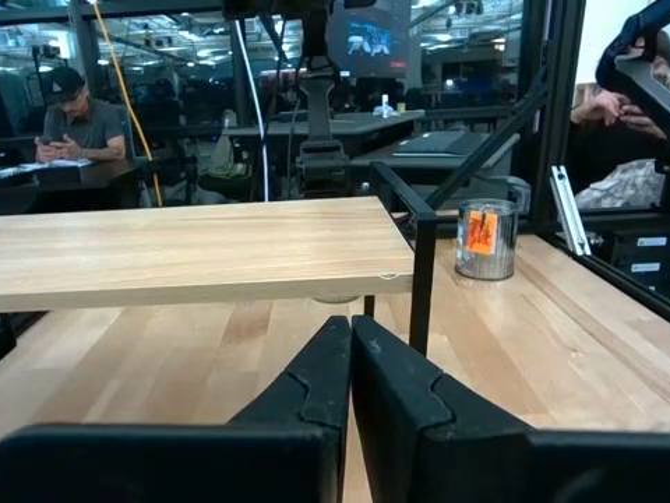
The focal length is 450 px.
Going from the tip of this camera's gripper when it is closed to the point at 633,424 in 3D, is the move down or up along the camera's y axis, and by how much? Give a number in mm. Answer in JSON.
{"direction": "down", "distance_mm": 109}

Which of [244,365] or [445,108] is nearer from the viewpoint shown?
[244,365]

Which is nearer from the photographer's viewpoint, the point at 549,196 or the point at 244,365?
the point at 244,365

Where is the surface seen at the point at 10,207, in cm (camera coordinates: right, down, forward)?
(-134.4, -18.2, 176.8)

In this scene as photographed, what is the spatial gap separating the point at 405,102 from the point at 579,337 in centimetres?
132.6

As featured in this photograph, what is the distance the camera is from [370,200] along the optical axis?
0.43 m

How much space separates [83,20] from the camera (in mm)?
2945

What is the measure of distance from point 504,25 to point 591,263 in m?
3.11

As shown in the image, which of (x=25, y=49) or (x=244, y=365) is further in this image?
(x=25, y=49)

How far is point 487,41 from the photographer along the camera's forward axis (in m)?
3.22

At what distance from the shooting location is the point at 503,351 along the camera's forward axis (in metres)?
0.45

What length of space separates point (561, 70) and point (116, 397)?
0.73 m

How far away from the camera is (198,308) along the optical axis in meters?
0.54

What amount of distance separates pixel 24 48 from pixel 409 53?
9.237 ft

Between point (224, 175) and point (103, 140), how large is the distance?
67.4 cm

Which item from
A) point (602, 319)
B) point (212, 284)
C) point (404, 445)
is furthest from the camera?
point (602, 319)

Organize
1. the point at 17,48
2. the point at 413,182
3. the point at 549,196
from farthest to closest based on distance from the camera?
the point at 17,48
the point at 413,182
the point at 549,196

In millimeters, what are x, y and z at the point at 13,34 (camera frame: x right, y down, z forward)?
(-2202, -1486, 2928)

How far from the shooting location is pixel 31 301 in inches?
9.66

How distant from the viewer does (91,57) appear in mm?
3022

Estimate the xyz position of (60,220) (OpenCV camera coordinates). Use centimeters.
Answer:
(-25.2, -2.9, 39.7)

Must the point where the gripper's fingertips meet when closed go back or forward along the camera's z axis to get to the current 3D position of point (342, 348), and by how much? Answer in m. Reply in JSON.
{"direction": "back", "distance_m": 0.025}

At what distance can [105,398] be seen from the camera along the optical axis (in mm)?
383

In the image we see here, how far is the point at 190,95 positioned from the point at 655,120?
2948mm

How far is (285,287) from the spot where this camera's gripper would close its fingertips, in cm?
14.5

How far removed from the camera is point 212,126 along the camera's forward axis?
10.494 feet

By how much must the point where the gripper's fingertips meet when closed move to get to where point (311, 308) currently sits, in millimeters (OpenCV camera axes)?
(-31, 48, 431)
